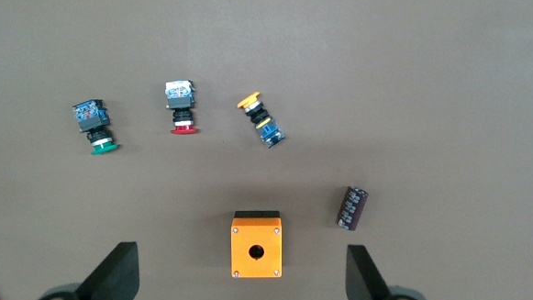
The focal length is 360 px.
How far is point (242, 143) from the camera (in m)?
0.552
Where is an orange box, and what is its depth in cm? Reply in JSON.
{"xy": [255, 230], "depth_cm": 50.5}
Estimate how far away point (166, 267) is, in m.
0.574
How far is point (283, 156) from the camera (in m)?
0.555
